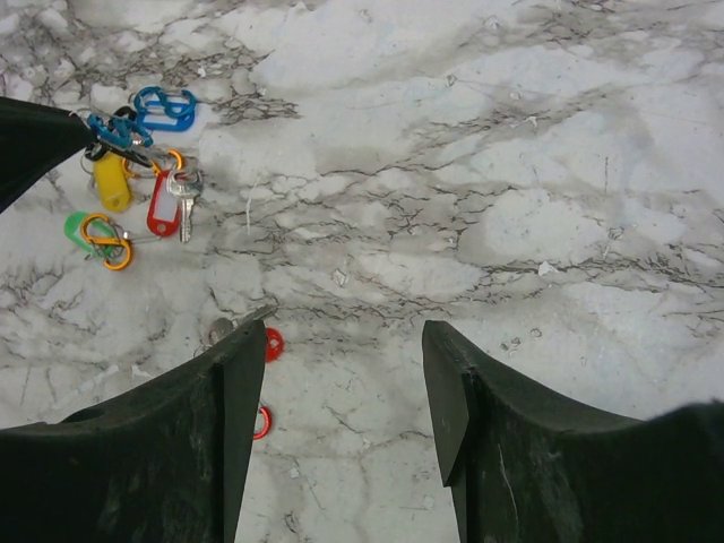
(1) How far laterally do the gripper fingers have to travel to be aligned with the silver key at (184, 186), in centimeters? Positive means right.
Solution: -11.9
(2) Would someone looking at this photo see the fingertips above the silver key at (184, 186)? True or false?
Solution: false
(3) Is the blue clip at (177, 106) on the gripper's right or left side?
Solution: left
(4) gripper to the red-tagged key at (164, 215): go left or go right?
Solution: left
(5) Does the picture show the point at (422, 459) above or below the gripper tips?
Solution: below
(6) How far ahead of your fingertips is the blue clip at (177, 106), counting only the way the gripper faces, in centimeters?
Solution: 22.6
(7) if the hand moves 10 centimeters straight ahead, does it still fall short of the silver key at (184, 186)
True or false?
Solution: true
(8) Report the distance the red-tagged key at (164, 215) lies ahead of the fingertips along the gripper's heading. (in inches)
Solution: 6.1
